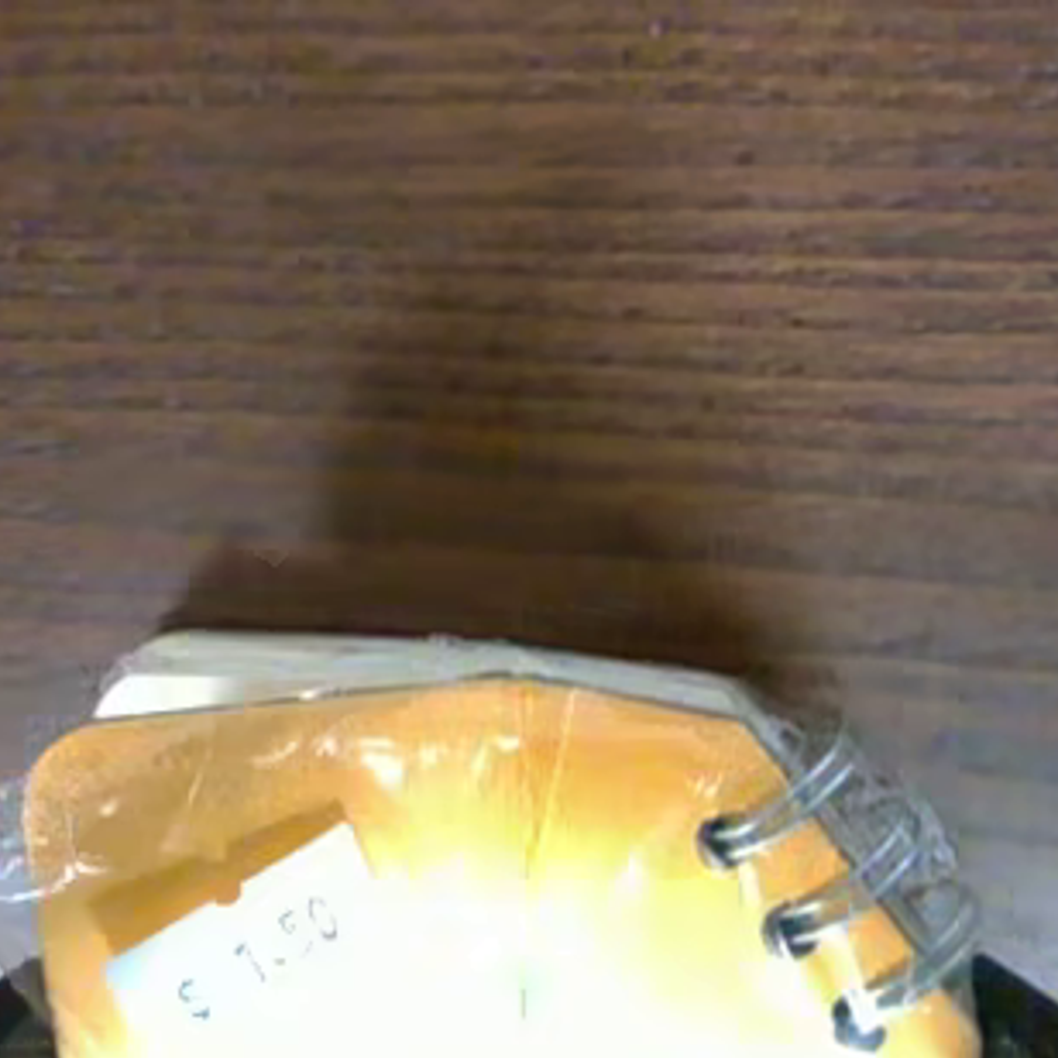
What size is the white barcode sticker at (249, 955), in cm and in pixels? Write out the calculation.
True span ≈ 2.2 cm
Edges: (130, 1026), (370, 884)
Span in the image = √((370 − 130)² + (1026 − 884)²) = 279 px
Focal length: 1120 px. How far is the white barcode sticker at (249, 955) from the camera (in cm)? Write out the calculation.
Distance = focal length × true span ÷ span in the image = 1120 × 2.2 ÷ 279 = 8.8 cm
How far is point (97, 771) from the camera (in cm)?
8.3
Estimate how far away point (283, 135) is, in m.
0.094
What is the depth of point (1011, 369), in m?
0.094
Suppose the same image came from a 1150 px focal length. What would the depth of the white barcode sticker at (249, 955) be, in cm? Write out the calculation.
Distance = focal length × true span ÷ span in the image = 1150 × 2.2 ÷ 279 = 9.1 cm
